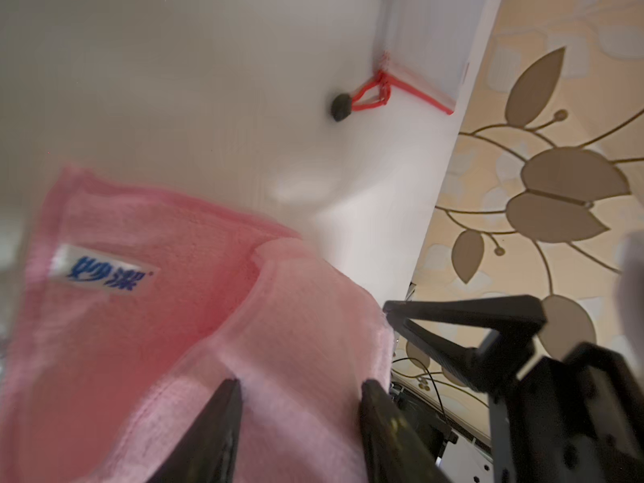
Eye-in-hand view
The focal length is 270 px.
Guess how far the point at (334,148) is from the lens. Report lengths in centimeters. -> ~18 cm.
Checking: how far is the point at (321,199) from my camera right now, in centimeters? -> ~19 cm.
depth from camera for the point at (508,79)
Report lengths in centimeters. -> ~48 cm.
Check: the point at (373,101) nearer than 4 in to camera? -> No.
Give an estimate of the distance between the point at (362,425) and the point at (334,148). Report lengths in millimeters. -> ~149 mm.
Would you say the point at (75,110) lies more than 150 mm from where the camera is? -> No.
